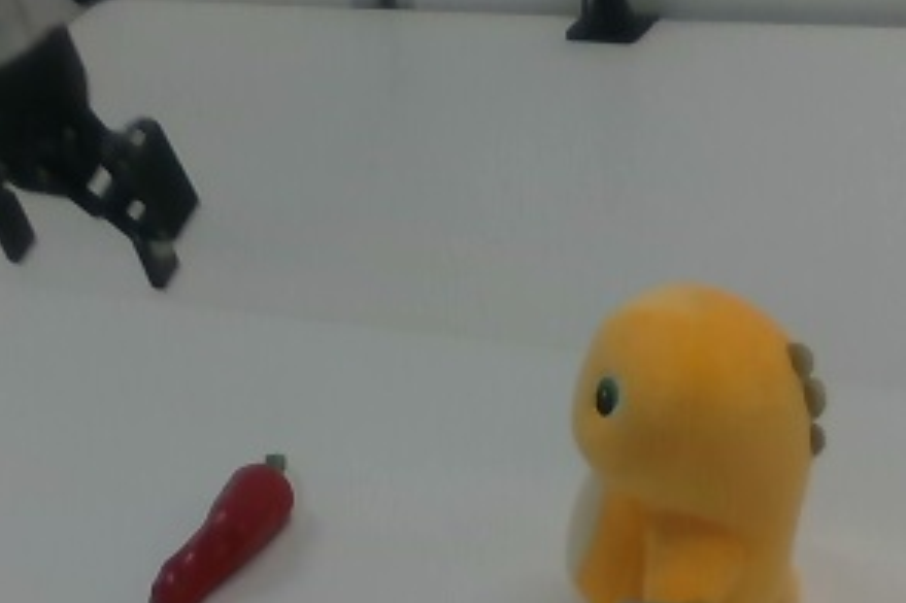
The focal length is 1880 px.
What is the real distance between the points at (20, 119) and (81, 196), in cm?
6.2
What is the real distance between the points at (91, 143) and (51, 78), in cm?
4.5
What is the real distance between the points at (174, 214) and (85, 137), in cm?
5.9
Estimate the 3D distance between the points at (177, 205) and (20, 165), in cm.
8.3
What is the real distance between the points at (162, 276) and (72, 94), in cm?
12.1
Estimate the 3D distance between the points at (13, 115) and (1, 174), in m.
0.07
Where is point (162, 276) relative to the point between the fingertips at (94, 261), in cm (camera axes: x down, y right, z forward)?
1.0, 3.9, -2.8
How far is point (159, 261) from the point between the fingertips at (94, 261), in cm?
5.4
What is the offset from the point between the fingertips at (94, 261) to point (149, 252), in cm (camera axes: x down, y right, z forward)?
-0.1, 3.5, -4.4
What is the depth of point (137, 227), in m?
0.95
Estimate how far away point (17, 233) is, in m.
1.02
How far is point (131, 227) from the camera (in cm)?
95.1
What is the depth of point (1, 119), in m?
0.89
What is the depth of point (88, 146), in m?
0.92
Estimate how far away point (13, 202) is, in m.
1.01
